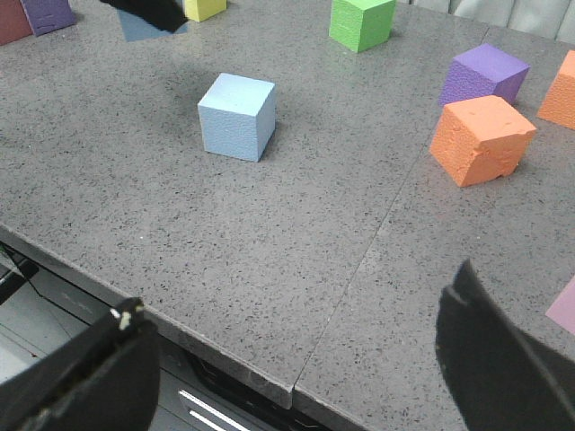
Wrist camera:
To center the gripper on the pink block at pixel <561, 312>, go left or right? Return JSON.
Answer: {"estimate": "right"}
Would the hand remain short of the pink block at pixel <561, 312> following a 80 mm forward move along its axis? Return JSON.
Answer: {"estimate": true}
